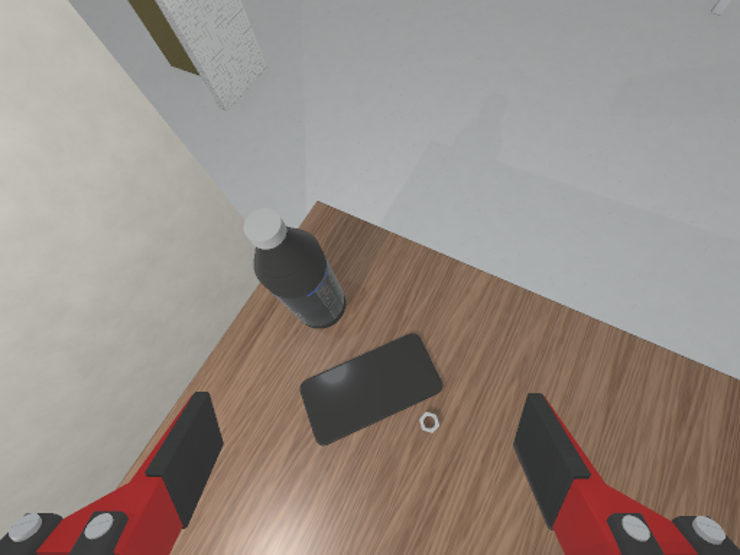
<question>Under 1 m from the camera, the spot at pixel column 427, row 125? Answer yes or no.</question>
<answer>No.</answer>
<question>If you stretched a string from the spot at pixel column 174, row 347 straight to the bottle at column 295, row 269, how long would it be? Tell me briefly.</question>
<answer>Around 0.69 m.</answer>
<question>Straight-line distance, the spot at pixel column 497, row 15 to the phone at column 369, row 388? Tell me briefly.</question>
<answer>~2.47 m</answer>
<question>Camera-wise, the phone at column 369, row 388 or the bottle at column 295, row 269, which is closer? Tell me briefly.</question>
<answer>The bottle.</answer>
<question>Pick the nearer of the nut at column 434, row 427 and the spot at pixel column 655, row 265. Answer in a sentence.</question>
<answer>It looks like the nut at column 434, row 427 is nearer.</answer>
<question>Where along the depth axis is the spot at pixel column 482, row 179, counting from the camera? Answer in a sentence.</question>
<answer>It's roughly 1.56 m from the lens.</answer>
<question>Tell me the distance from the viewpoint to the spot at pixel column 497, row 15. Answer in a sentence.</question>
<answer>It's 2.01 m away.</answer>
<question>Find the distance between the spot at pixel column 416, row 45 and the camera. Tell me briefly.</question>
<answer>1.97 m, roughly.</answer>
